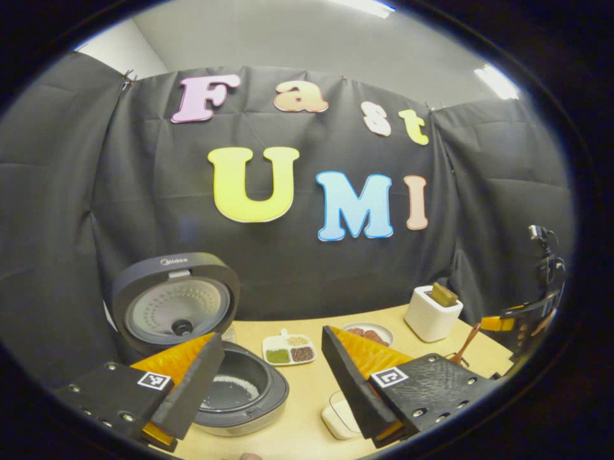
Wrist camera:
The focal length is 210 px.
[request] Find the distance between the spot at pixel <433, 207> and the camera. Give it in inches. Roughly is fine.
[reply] 38in
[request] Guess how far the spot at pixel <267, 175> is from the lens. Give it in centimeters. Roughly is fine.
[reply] 74cm
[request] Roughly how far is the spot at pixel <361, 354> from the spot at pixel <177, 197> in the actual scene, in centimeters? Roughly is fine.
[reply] 80cm
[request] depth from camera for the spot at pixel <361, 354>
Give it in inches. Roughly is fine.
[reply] 4in
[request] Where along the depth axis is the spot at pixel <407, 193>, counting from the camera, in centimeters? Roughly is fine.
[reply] 90cm
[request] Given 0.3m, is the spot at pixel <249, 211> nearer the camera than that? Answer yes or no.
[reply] no
